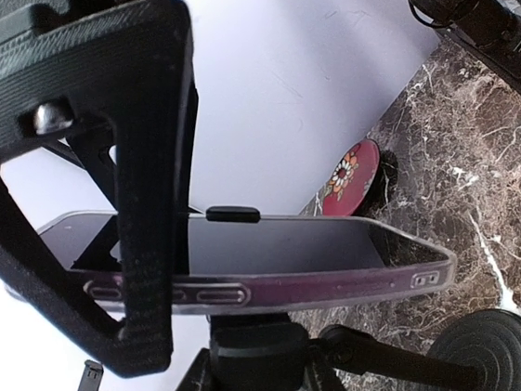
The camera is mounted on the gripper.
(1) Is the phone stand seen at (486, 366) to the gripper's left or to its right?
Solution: My answer: right.
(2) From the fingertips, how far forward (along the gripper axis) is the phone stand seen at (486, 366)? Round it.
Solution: 3cm in the pointing direction.
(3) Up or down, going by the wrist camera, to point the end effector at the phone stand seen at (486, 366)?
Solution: I'd say down.
